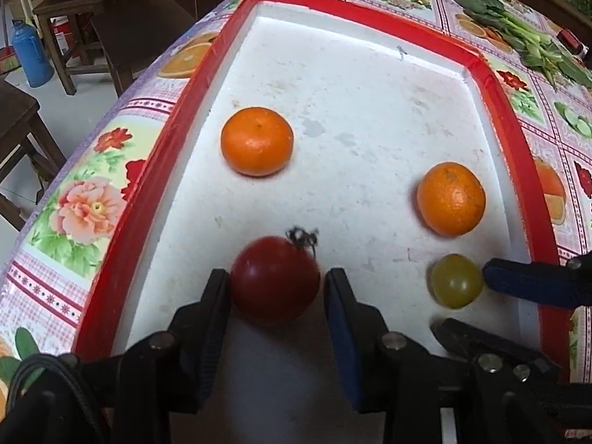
The red tomato lies at roughly 103 mm from the camera.
The depth at the green grape is 123 mm.
Between the red-rimmed white tray and the blue bottle, the one more in the foreground is the red-rimmed white tray.
The red tomato measures 30 mm across.
